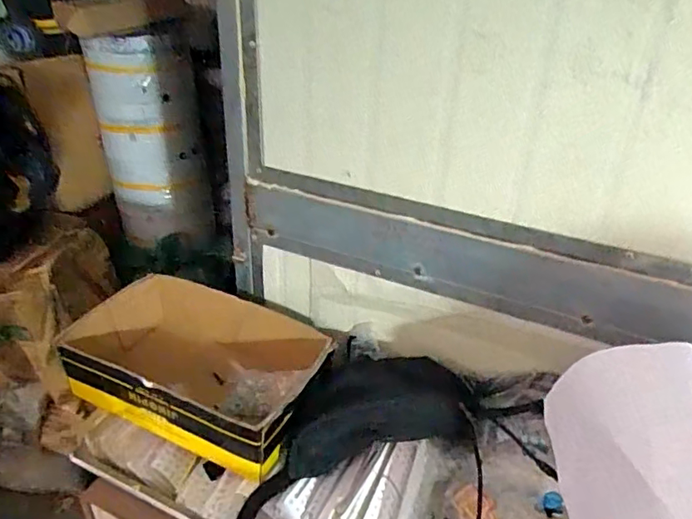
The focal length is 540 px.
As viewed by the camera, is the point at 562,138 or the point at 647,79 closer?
the point at 647,79

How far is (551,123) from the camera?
1.973 ft

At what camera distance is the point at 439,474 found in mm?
739

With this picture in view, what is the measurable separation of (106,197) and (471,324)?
182.0 centimetres

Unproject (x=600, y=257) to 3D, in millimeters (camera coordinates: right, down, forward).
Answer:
(303, -2, 647)

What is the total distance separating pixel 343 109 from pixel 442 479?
1.671 ft

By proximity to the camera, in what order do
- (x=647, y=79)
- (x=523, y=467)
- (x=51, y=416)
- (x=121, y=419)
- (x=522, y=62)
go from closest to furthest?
(x=647, y=79) → (x=522, y=62) → (x=523, y=467) → (x=121, y=419) → (x=51, y=416)

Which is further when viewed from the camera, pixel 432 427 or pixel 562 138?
pixel 432 427

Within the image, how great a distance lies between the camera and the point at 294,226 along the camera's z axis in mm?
870

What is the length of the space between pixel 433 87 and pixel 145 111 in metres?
1.572

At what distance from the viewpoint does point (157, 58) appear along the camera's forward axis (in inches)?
72.05

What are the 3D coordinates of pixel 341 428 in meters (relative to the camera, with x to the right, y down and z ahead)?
(-0.006, 0.221, 0.711)

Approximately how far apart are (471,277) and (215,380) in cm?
45.2

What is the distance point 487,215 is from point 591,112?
0.179 metres

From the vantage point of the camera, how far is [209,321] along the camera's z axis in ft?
3.108

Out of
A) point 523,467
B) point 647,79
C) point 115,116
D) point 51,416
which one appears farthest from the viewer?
point 115,116

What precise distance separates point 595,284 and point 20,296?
152.4cm

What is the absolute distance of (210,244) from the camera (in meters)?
2.173

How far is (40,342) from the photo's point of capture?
5.271 ft

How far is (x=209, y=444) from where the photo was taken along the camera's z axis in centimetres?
75.5

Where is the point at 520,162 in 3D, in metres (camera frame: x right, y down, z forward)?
(0.207, -0.115, 0.645)

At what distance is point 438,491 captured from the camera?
73.4cm
